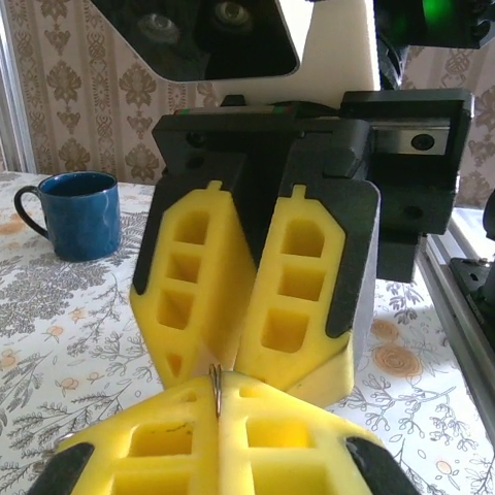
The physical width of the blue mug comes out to 5 inches.
